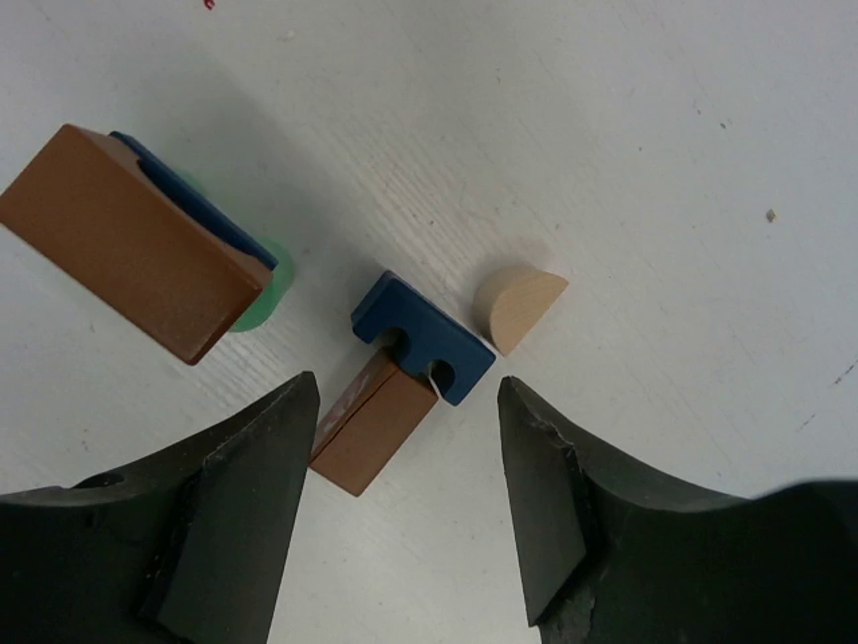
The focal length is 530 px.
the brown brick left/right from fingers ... left by 1.9cm
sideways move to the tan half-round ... right by 4.6cm
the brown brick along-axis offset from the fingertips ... 3.1cm
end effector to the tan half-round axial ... 7.2cm
